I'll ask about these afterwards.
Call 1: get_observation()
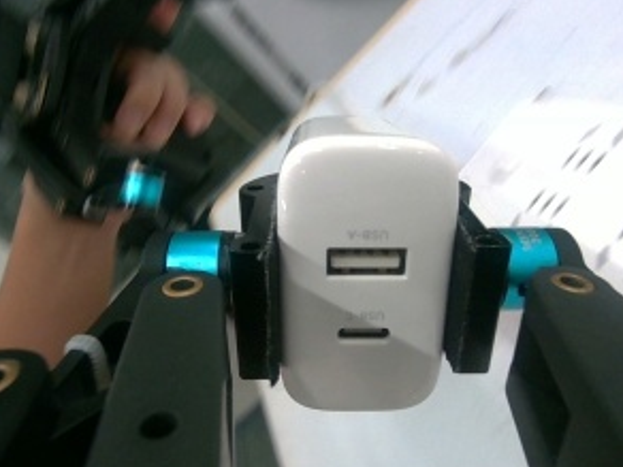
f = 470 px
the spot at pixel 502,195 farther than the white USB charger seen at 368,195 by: 13.2 cm
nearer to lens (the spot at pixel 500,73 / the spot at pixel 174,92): The spot at pixel 174,92
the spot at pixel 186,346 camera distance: 6.3 cm
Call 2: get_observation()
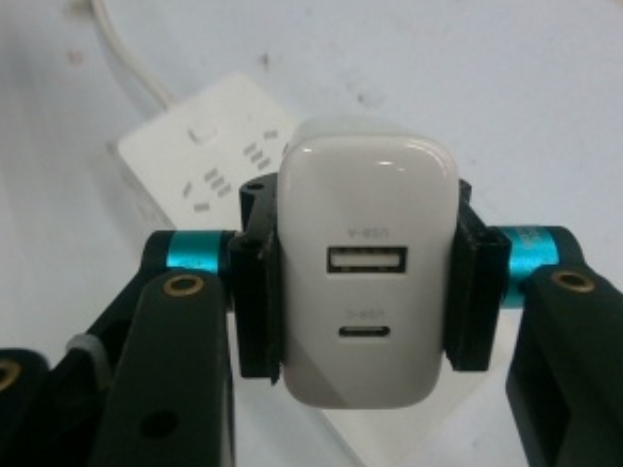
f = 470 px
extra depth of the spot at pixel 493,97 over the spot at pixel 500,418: 9.0 cm
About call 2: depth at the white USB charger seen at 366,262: 9.2 cm
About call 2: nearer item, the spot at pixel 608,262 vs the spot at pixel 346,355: The spot at pixel 346,355
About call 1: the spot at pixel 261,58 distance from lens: 201.1 cm
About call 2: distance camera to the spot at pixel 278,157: 24.6 cm
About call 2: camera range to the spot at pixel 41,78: 32.6 cm
